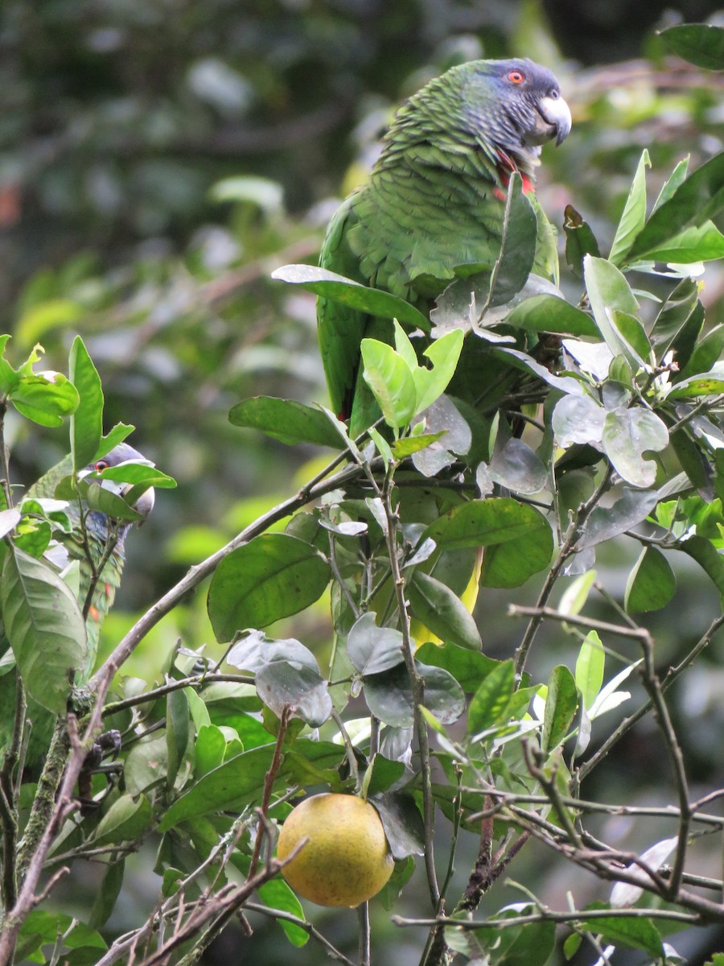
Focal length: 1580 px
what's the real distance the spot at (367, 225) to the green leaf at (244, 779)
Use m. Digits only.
0.477
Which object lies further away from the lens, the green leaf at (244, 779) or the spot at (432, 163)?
spot at (432, 163)
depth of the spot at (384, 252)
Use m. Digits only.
1.113
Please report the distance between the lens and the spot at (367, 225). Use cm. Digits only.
113.8
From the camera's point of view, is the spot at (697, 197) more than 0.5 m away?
Yes
